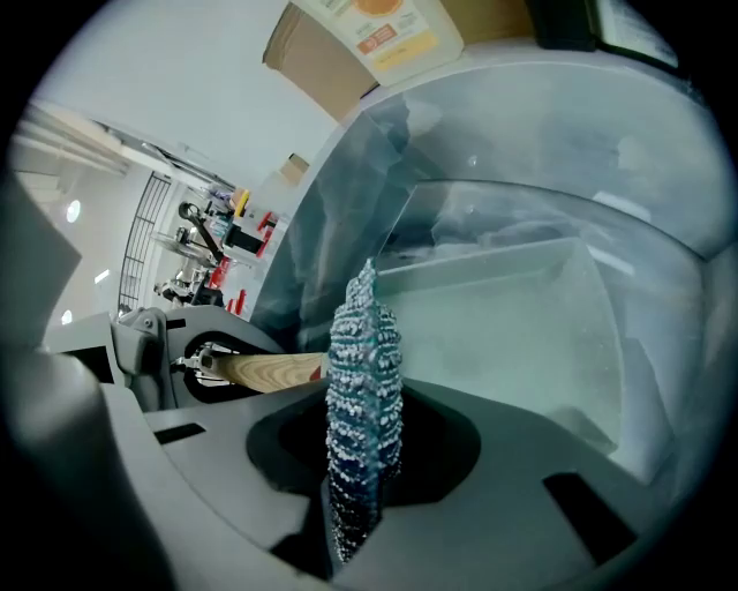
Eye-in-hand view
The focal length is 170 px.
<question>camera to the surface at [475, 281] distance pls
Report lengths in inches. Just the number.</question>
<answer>6.1</answer>
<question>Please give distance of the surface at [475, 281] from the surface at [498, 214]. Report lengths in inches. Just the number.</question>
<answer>3.3</answer>
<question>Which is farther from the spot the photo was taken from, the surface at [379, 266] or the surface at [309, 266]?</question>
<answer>surface at [379, 266]</answer>
